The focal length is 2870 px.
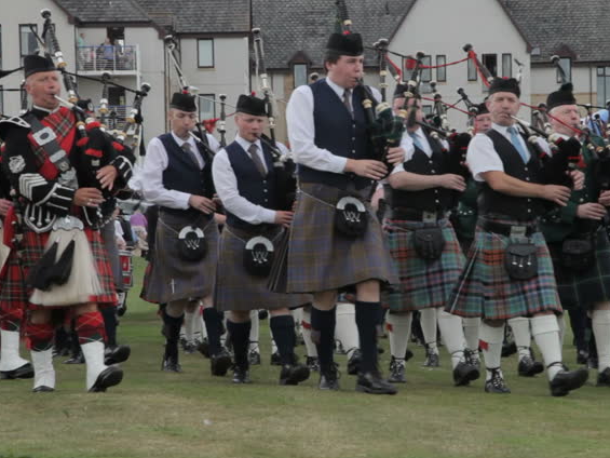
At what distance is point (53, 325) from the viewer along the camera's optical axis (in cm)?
1586

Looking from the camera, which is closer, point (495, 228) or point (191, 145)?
point (495, 228)

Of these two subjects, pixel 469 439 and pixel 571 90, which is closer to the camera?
pixel 469 439

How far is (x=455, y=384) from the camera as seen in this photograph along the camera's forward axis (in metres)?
17.5

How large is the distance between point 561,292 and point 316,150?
3.69m

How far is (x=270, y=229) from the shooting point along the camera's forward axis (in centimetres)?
1799

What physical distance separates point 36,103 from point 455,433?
13.3 feet

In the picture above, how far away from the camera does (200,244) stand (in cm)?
1924

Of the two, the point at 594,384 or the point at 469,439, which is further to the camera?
the point at 594,384

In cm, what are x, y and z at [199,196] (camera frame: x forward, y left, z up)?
(1919, 71, 22)

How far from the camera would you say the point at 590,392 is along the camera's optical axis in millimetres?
16837

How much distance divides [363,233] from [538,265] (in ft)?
3.95

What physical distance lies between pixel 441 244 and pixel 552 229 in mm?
876

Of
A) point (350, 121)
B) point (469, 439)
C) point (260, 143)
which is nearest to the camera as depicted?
point (469, 439)

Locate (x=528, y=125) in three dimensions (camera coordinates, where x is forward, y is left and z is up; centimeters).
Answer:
(1687, -131, 61)

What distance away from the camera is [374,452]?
1161cm

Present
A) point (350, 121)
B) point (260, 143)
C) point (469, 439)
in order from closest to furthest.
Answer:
point (469, 439), point (350, 121), point (260, 143)

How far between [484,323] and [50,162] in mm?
2839

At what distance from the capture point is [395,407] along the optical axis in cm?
1426

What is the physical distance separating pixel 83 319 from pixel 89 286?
0.94 ft

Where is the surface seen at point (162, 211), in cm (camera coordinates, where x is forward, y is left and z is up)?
(1957, 97, 12)

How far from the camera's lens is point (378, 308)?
15569 mm

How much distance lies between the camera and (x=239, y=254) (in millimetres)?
17899
